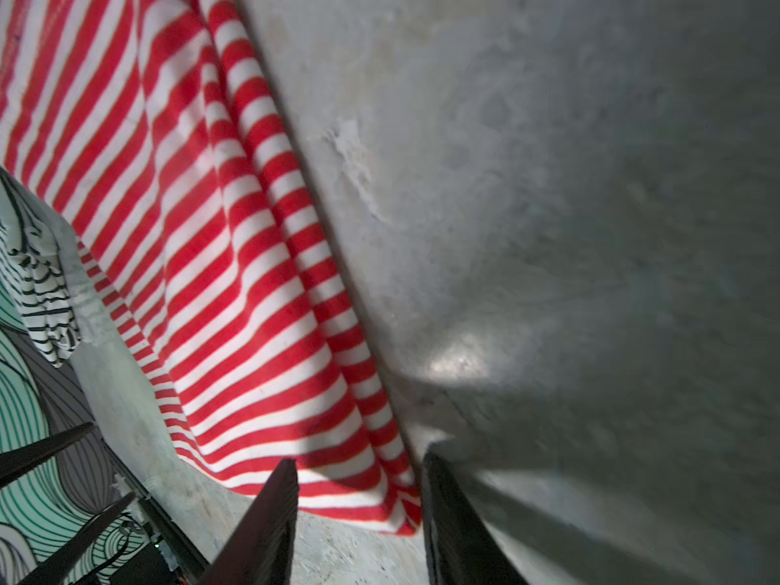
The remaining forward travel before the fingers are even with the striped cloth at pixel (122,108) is 5.9 centimetres.
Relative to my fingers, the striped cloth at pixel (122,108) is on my left.
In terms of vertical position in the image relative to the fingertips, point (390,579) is further down.
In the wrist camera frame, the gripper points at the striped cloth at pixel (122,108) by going up.
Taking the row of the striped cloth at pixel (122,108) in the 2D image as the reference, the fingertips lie below it.
